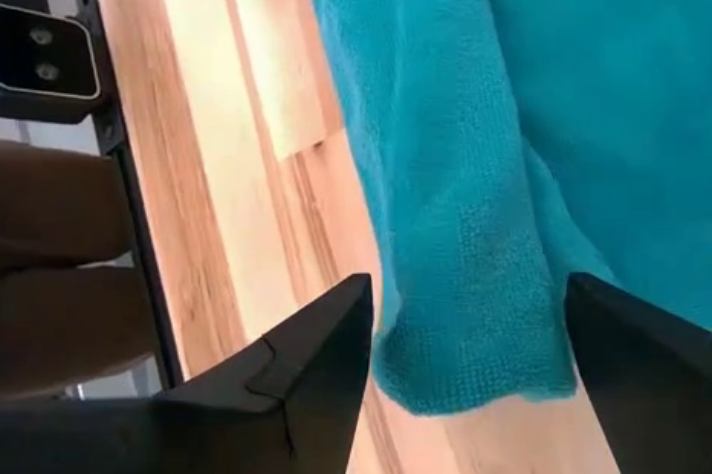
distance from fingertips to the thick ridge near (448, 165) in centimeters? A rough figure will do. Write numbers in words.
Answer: Three centimetres
